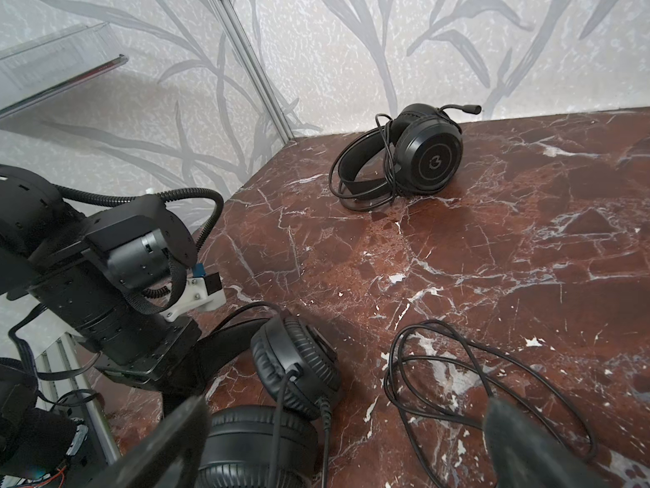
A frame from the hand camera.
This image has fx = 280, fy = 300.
toward the earcup @ x=234, y=462, the camera-relative depth direction for the headphones @ x=423, y=135: closer
For the headphones @ x=423, y=135 to line up with the gripper, a person would need to move it in this view to the left.
If the robot picked up the headphones @ x=423, y=135, it would carry it to the earcup @ x=234, y=462 by moving it to the left in the frame.
The earcup @ x=234, y=462 is the target; the vertical direction the headphones @ x=423, y=135 needs to travel in the image is down.
